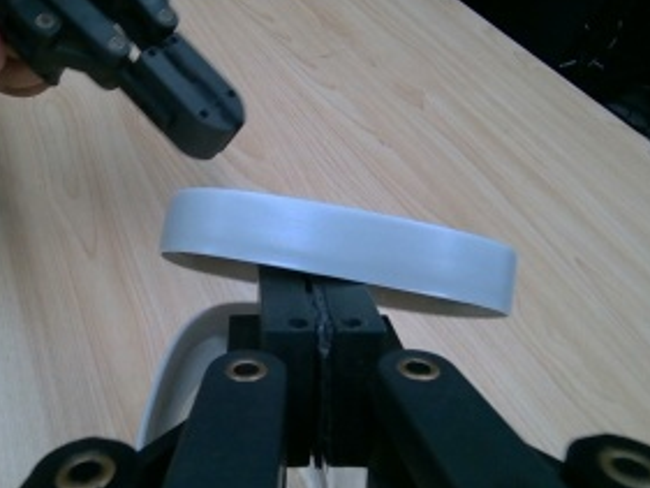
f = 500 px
In this image, the depth of pixel (15, 405) is roughly 21 cm.
Of pixel (644, 415) and pixel (551, 232), the more distant from the viewpoint is pixel (551, 232).
Pixel (417, 179) lies at roughly 38 cm from the camera.
